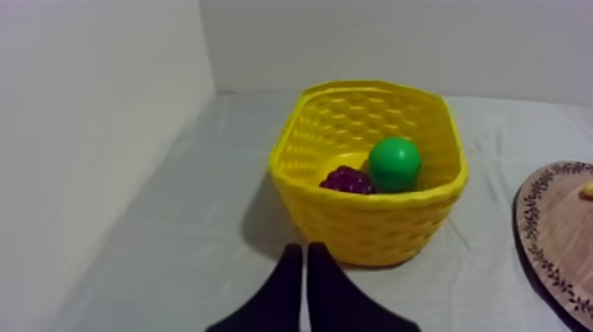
Prompt: Locate a green fruit and estimate the distance from the camera (centimetres).
Response: (394, 163), 41.3 cm

Prompt: Where in the image can you see the basket?
Response: (371, 225)

